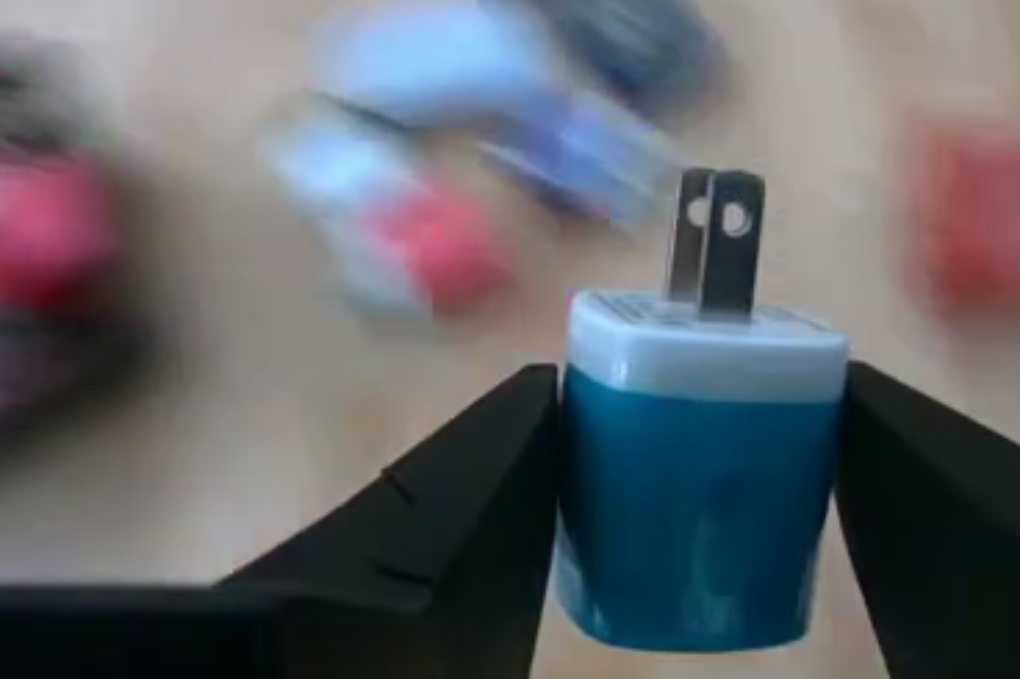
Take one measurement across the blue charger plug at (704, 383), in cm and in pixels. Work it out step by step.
Real size ~ 5.0 cm
Edges: (692, 649), (715, 173)
Apparent size = sqrt((715 - 692)**2 + (649 - 173)**2) = 477 px
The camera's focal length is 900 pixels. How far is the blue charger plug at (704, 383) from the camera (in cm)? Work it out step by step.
Depth = focal length * real size / apparent size = 900 * 5.0 / 477 = 9.4 cm
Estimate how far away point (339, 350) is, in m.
0.277
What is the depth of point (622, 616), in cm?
9.3
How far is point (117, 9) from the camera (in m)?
0.348
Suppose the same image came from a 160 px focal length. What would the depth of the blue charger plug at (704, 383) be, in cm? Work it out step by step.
Depth = focal length * real size / apparent size = 160 * 5.0 / 477 = 1.7 cm
